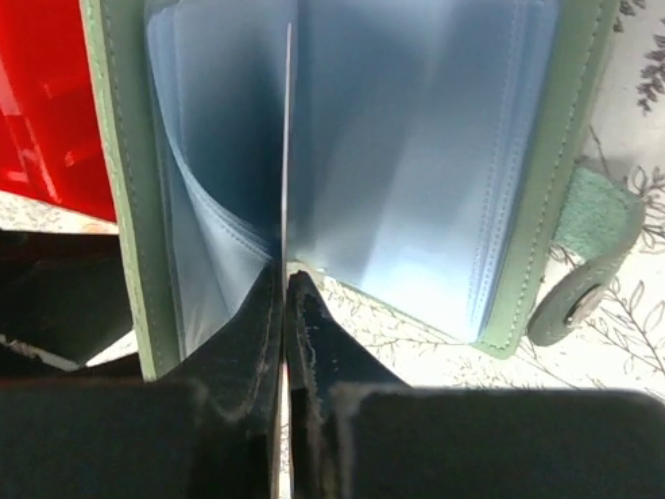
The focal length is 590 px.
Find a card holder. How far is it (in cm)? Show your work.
Location: (449, 41)
Edges: (109, 162), (581, 136)
Size in pixels = √((581 - 109)² + (162 - 136)²) = 473 px
True size ≈ 10.0 cm
Depth = focal length · true size / size in pixels = 590 · 10.0 / 473 = 12.5 cm
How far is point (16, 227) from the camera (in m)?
0.344
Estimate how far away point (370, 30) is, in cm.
14.0
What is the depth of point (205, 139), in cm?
12.8
